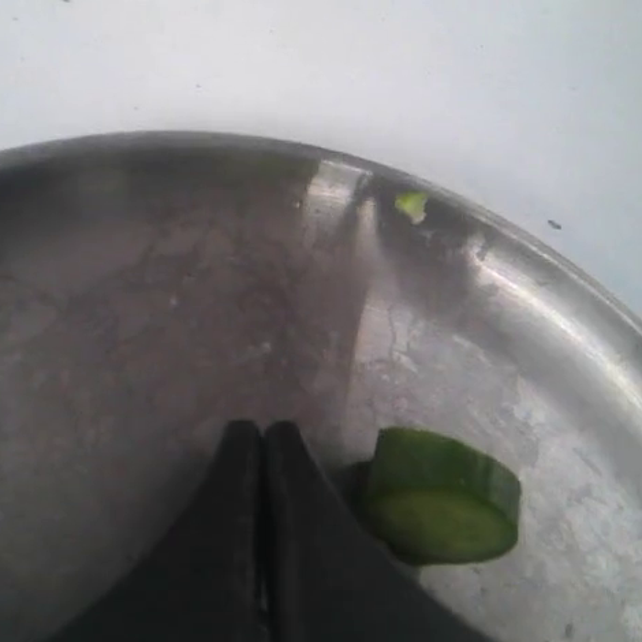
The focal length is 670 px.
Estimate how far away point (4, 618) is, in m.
0.112
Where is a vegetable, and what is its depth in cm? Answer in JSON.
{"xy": [439, 499], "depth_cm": 12.5}
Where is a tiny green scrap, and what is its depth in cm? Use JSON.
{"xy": [411, 201], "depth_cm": 16.2}
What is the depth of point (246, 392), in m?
0.141
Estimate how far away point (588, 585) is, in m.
0.149
